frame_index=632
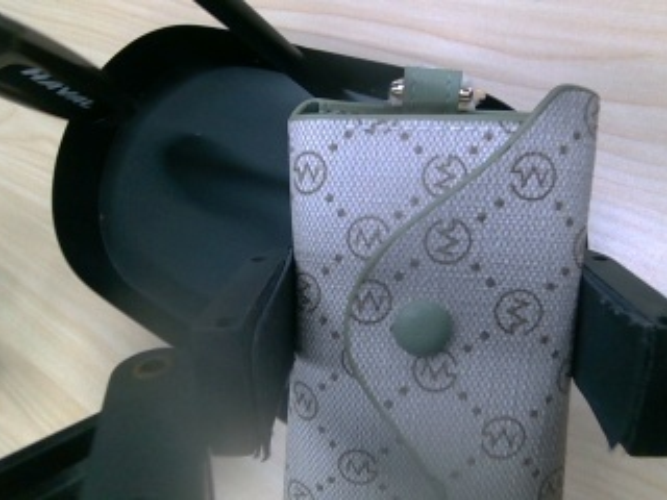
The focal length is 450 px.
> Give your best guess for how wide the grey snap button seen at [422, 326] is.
About 1.0 cm.
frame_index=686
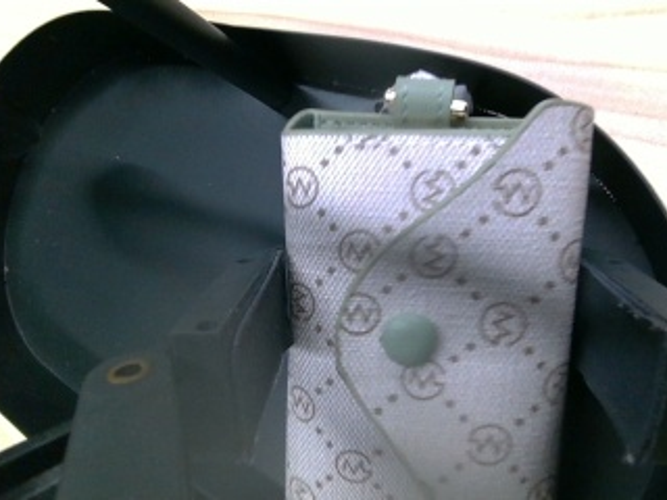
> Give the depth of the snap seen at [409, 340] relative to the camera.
About 8.2 cm.
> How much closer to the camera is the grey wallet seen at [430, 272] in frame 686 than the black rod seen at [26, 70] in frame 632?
12.3 cm.
